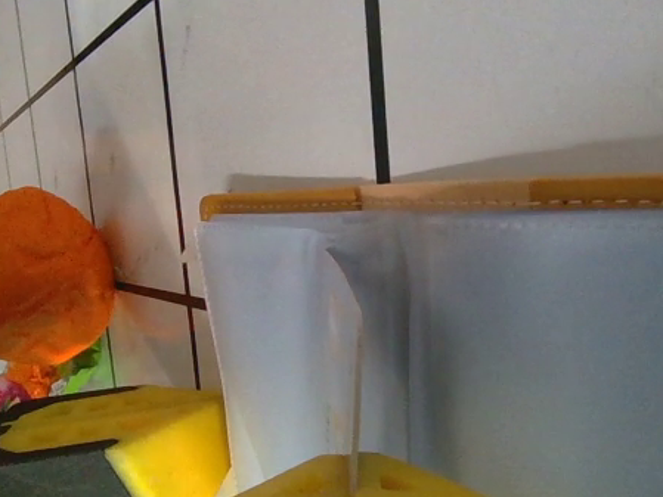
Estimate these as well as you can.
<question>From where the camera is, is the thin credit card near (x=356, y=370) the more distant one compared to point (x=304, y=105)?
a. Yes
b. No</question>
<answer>b</answer>
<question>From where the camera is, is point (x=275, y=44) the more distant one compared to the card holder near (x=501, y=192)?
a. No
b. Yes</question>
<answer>b</answer>
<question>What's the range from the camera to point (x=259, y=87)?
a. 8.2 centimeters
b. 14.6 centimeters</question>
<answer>b</answer>
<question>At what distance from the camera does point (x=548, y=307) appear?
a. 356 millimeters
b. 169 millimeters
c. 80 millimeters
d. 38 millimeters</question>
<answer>c</answer>
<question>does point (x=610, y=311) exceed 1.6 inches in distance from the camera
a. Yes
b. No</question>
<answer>a</answer>
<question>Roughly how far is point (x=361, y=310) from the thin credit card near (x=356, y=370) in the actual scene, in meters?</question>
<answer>0.012 meters</answer>
